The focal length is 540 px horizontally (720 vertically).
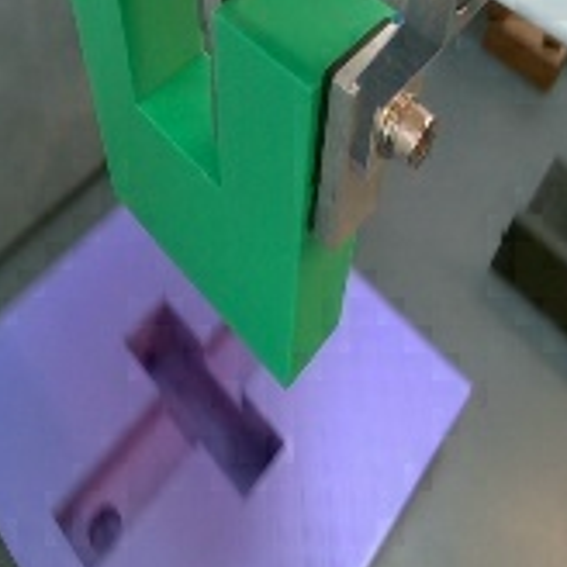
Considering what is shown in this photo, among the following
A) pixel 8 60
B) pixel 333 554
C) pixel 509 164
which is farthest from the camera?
pixel 509 164

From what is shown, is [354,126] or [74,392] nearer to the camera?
[354,126]

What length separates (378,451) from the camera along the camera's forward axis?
308mm

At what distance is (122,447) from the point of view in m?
0.31

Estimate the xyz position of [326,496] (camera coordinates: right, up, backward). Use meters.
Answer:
(0.023, -0.086, -0.295)

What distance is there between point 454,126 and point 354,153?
0.42 metres

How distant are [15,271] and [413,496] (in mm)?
310

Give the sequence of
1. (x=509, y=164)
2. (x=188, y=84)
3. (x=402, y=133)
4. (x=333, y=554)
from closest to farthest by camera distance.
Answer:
(x=402, y=133) < (x=188, y=84) < (x=333, y=554) < (x=509, y=164)

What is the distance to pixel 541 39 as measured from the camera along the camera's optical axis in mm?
525

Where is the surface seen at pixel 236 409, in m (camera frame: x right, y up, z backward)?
(-0.029, -0.059, -0.336)

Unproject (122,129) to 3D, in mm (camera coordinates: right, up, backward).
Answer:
(-57, 41, -189)

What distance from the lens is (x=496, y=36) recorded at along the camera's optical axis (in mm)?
545

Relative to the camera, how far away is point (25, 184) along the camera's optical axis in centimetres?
40.6

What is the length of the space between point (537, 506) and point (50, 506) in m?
0.30

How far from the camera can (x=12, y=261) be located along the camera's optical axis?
0.40m

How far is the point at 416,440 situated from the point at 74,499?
192mm

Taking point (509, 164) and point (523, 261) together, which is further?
point (509, 164)

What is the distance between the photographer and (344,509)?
0.958 feet

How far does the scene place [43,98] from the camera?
16.11 inches

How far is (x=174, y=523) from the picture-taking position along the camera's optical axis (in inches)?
11.06

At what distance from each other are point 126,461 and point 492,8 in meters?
0.47

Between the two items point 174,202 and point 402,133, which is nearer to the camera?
point 402,133

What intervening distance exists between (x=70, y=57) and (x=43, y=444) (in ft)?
0.80
